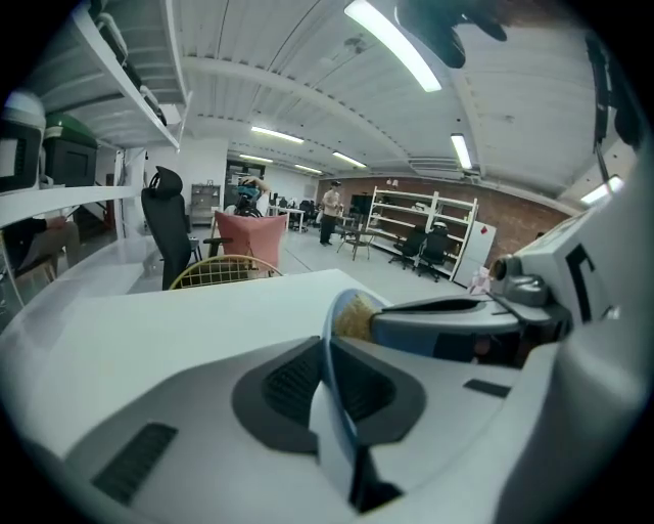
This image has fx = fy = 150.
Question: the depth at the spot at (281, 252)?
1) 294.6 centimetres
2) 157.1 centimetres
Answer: 1)

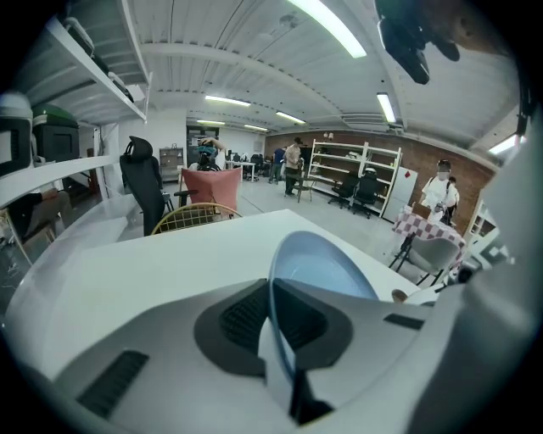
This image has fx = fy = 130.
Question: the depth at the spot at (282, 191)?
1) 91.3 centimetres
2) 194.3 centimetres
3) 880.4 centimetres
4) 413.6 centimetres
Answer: 4)

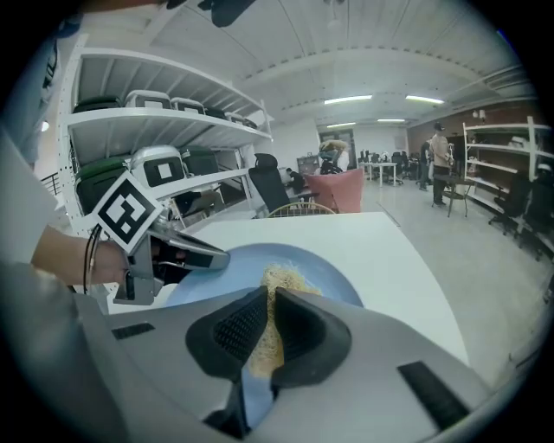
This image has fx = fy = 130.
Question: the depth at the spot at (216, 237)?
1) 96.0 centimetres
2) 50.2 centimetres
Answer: 2)

